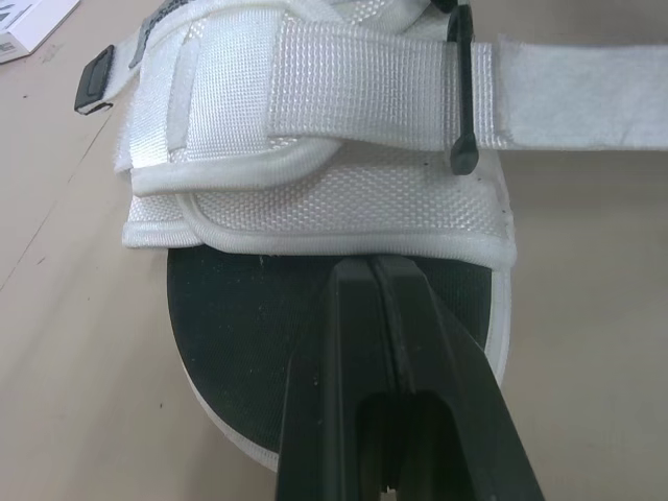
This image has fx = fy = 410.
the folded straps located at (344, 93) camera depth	0.09 metres.
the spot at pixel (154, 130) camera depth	0.11 metres.
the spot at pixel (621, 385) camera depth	0.09 metres.
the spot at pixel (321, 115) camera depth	0.09 metres.
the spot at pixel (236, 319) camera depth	0.11 metres.
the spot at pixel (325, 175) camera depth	0.10 metres.
